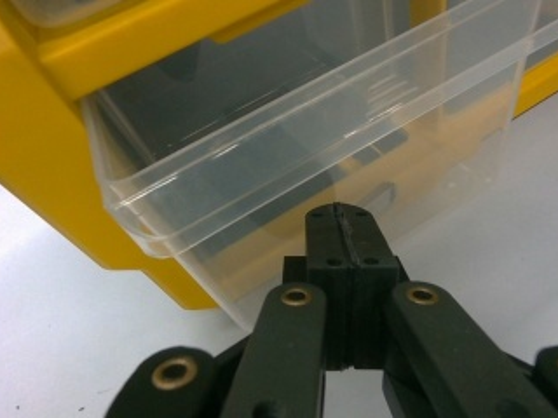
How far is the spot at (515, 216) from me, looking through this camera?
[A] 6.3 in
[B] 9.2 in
[A]
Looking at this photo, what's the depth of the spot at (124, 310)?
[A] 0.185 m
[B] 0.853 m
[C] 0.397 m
[A]
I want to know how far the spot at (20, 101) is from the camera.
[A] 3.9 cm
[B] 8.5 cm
[B]
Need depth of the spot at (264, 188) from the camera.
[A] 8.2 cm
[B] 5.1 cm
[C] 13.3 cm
[A]
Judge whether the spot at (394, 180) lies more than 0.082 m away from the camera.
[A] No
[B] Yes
[B]
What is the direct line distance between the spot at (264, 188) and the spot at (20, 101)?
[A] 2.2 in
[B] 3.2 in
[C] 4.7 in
[A]
